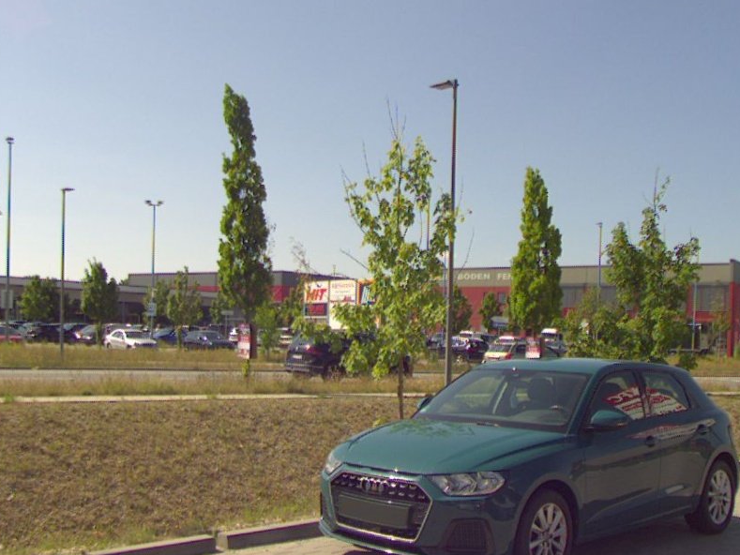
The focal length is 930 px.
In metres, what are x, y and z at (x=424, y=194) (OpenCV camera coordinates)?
(0.80, -1.21, 14.44)

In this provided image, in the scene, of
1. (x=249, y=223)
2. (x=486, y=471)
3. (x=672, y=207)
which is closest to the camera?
(x=486, y=471)

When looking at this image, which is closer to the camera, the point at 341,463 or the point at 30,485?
the point at 341,463

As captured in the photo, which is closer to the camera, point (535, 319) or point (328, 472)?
point (328, 472)

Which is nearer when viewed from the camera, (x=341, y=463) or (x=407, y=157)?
(x=341, y=463)

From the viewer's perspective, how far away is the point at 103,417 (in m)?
15.0

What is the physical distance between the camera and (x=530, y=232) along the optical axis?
98.4 ft

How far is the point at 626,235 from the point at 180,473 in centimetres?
1003

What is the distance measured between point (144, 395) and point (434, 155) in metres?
8.25

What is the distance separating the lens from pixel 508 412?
817 centimetres

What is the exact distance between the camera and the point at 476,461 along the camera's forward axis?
5.92 m

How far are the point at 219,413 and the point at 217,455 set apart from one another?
1409 millimetres

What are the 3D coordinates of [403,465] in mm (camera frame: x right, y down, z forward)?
(214, 1190, 6102)

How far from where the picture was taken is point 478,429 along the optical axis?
6.40 m

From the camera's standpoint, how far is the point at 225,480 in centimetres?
1451

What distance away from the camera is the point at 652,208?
1937 cm

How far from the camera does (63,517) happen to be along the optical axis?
12.1 meters

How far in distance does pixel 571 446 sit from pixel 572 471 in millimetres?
161

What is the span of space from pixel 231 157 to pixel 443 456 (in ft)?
60.1

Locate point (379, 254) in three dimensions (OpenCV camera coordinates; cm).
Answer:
(12, -33, 1426)

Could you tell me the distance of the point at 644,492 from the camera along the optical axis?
6977mm

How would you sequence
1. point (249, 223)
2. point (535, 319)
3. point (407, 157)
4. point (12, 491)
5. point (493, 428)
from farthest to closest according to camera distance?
point (535, 319)
point (249, 223)
point (407, 157)
point (12, 491)
point (493, 428)

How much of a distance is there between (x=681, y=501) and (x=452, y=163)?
1506cm
